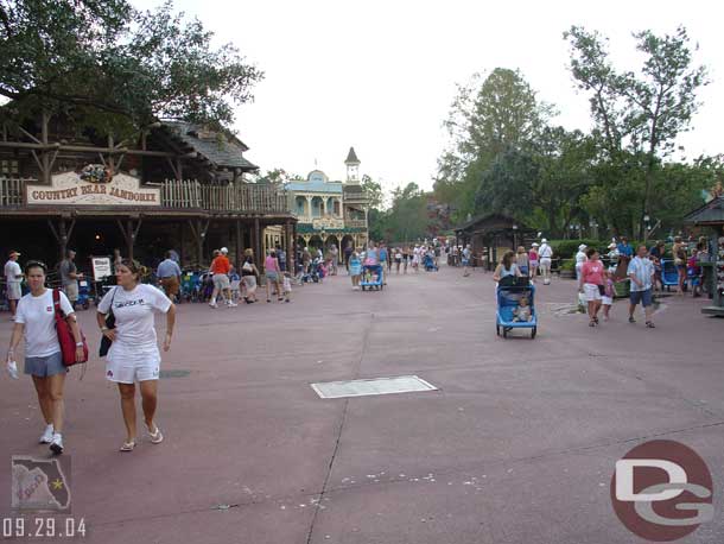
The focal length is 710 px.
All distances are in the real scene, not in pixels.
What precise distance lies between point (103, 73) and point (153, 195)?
1363 centimetres

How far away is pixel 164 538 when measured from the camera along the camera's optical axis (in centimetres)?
439

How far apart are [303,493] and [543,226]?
51.1 m

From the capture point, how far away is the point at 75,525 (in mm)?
4641

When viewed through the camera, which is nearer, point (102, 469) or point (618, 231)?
point (102, 469)

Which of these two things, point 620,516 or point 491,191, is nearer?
point 620,516

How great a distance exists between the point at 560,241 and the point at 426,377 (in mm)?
27182

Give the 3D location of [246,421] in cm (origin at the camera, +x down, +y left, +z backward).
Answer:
(152, 118, -725)

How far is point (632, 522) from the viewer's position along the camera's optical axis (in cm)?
452

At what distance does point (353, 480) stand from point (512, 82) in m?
49.2

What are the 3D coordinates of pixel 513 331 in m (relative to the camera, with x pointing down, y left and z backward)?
(1.17, -2.95, -13.85)

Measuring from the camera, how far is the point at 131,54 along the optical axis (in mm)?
11484

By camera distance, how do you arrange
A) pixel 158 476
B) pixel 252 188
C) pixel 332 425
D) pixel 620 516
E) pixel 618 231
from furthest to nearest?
pixel 618 231 → pixel 252 188 → pixel 332 425 → pixel 158 476 → pixel 620 516

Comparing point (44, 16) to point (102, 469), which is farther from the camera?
point (44, 16)

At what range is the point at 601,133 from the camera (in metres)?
30.2

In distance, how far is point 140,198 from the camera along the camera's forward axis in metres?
24.0

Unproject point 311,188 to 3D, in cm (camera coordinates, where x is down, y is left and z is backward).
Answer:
(-759, 458, -6444)

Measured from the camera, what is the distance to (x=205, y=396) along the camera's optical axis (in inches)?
334

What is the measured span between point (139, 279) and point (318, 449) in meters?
2.28

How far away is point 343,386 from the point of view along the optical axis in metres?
8.83

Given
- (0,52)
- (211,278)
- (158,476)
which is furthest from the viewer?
(211,278)

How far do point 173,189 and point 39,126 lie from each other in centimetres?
525

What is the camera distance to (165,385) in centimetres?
917
